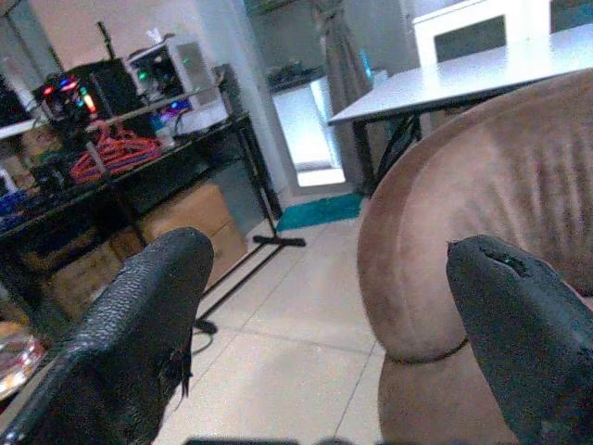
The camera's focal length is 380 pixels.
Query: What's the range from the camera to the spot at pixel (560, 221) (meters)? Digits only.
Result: 0.669
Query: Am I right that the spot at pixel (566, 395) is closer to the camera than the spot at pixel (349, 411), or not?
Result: Yes.
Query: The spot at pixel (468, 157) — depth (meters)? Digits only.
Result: 0.698
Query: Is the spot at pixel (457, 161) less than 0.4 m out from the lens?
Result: No.
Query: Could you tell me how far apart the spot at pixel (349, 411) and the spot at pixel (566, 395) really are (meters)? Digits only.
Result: 1.128
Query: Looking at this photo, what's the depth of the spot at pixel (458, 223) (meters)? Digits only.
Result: 0.665
